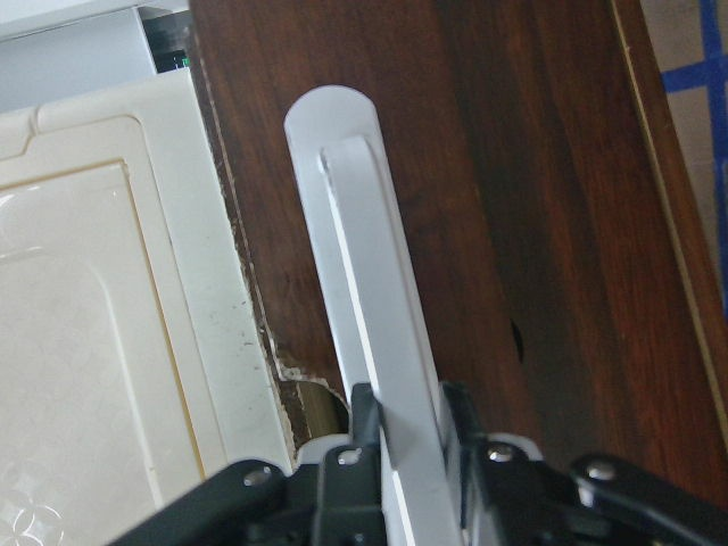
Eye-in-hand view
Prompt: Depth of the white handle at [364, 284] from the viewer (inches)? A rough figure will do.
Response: 6 inches

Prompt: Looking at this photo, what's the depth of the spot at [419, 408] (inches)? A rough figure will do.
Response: 6 inches

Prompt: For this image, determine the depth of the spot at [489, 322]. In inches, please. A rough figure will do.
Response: 7 inches

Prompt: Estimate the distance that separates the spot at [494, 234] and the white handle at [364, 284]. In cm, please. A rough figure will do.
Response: 11 centimeters

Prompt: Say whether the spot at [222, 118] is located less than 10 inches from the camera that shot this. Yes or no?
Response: yes

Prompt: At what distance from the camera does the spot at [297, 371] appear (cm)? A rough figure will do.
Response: 18 centimeters

